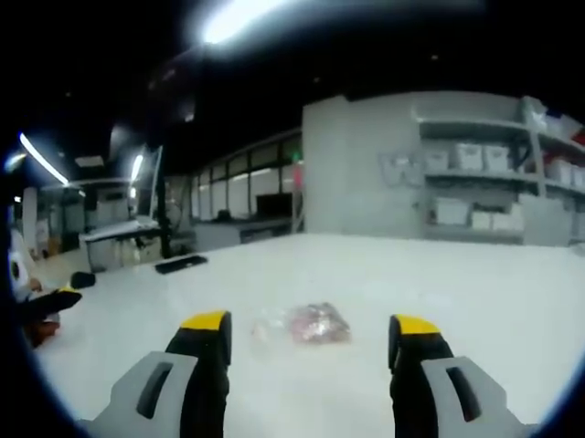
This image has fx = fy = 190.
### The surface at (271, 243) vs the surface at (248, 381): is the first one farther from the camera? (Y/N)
Y.

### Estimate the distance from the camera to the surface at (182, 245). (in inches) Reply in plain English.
The surface at (182, 245) sits about 104.8 in away.

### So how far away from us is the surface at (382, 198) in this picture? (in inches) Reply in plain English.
Looks like 94.8 in.

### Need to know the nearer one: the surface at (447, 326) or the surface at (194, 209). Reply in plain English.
The surface at (447, 326) is in front.

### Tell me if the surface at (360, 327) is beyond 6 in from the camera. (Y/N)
Y.

